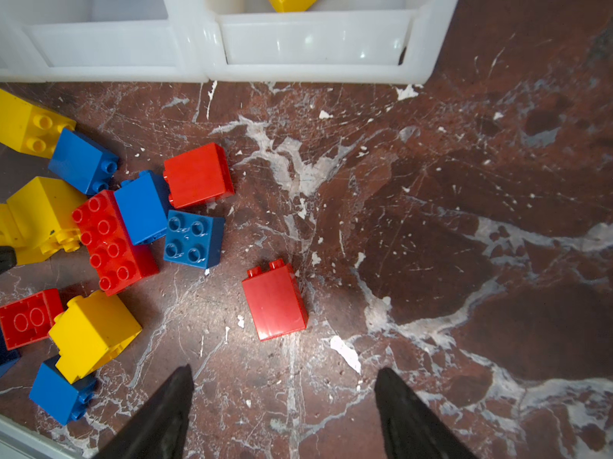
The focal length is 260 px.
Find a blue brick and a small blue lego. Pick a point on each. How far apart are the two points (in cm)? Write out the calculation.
Blue brick: pixel (81, 163), depth ≈ 18.6 cm
Small blue lego: pixel (64, 399), depth ≈ 19.7 cm
Difference across the image ≈ 16.7 cm
Depth difference = 19.7 - 18.6 = 1.1 cm
Straight-line distance = √(difference across the image² + depth difference²) = √(16.7² + 1.1²) = 16.7 cm
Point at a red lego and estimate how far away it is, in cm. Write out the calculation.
Pixel: (271, 289)
Edges: (250, 307), (299, 291)
Size in the image = √((299 - 250)² + (307 - 291)²) = 52 px
True size ≈ 3.3 cm
Distance from the camera = focal length × true size / size in the image = 260 × 3.3 / 52 = 16.5 cm
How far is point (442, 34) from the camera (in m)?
0.114
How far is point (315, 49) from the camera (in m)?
0.130
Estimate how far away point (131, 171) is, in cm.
19.6
